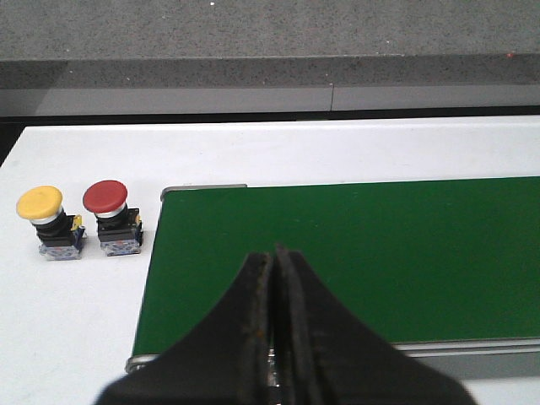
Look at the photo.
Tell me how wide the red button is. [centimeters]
3.7
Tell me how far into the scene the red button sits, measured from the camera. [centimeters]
37.2
